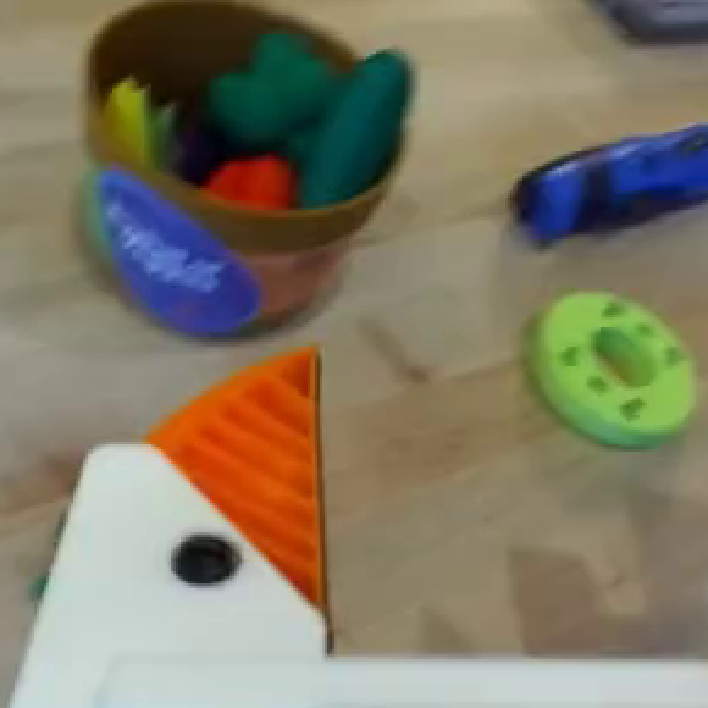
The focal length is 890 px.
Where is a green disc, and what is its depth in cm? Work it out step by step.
Pixel: (611, 364)
Endpoints: (549, 307), (675, 433)
Size in the image = √((675 - 549)² + (433 - 307)²) = 178 px
Physical size ≈ 8.9 cm
Depth = focal length · physical size / size in the image = 890 · 8.9 / 178 = 44.5 cm
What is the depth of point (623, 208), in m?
0.536
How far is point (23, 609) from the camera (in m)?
0.320
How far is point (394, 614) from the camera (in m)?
0.362
